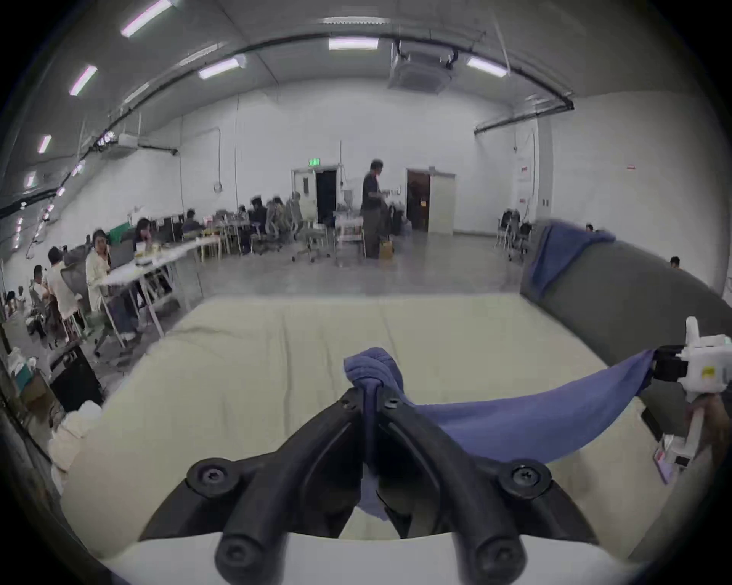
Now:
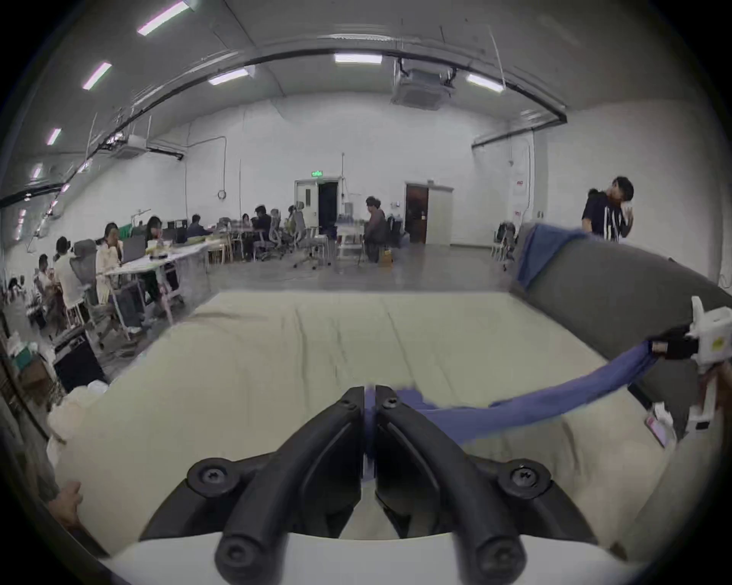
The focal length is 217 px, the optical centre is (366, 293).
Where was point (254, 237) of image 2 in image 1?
[250, 230]
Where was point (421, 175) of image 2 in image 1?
[422, 161]
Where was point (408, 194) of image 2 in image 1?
[410, 181]
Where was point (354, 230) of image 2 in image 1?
[353, 222]
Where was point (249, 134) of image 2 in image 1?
[243, 124]
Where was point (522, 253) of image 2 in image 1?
[536, 253]
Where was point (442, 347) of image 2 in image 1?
[447, 373]
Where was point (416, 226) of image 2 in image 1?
[418, 213]
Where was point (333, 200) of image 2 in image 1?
[332, 188]
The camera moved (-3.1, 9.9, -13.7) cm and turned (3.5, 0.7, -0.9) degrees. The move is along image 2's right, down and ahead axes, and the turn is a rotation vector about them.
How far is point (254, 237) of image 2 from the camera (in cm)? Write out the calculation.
Match in image 1: (250, 230)
Lens distortion: too large to triangulate
Depth ≈ 423.5 cm
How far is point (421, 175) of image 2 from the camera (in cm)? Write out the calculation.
Match in image 1: (422, 161)
Lens distortion: too large to triangulate
Depth ≈ 621.5 cm
